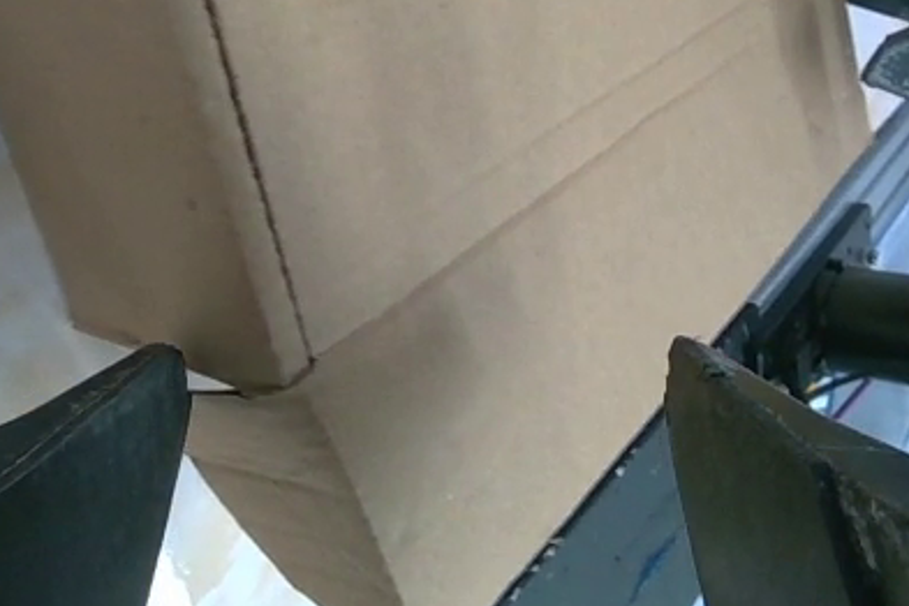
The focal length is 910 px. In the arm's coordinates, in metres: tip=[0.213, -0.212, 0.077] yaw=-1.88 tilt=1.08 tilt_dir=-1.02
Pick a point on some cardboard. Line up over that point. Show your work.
Cardboard: at (408, 28)
Going straight down, the gripper lands at: (413, 363)
Offset right in the image ≈ 0.000 m
Offset up in the image ≈ 0.055 m
Image right, in the arm's axes = (cos(yaw), sin(yaw)) = (cos(-1.88), sin(-1.88)) = (-0.304, -0.953)
Image up, in the arm's axes = (-sin(yaw), cos(yaw)) = (0.953, -0.304)
Move = offset right × image right + offset up × image up = 0.000 × (-0.304, -0.953) + 0.055 × (0.953, -0.304) = (0.052, -0.017) m
New position = tip + move = (0.213, -0.212) + (0.052, -0.017) = (0.265, -0.229) m
Distance to move = √(0.052² + (-0.017)²) = 0.055 m
Lined up to begin with (within 0.02 m)? 0.055 ≥ 0.02, so no
